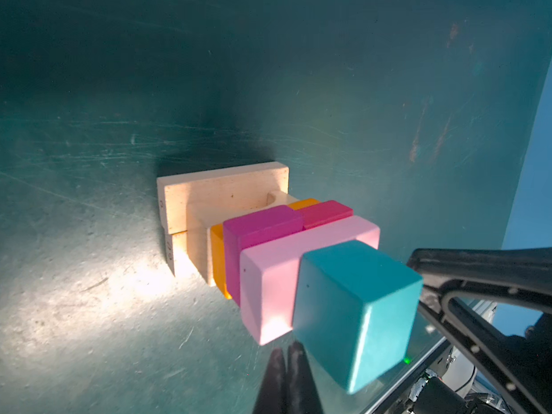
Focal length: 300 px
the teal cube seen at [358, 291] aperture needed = 3.9cm.
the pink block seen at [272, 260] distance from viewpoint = 10.2cm.
